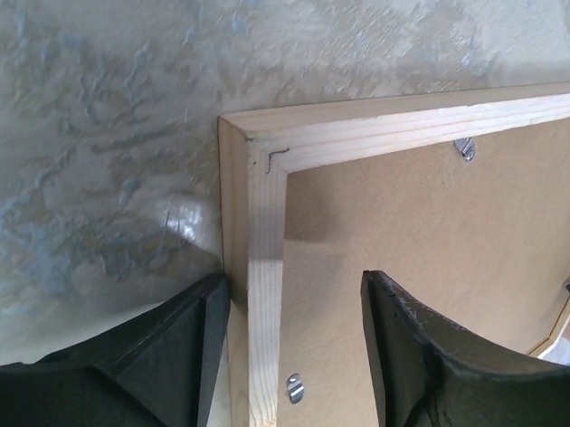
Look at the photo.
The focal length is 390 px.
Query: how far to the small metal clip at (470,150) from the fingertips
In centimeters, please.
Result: Around 11 cm to the small metal clip at (470,150).
